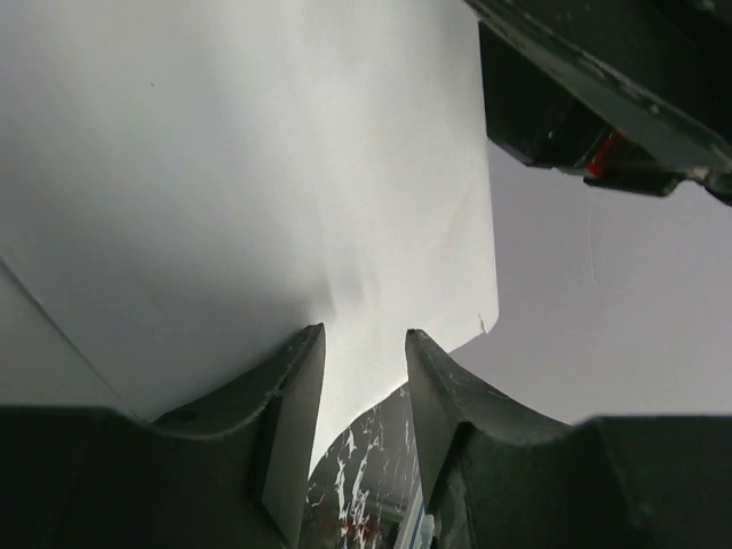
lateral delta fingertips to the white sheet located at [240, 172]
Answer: Left 2.6 centimeters
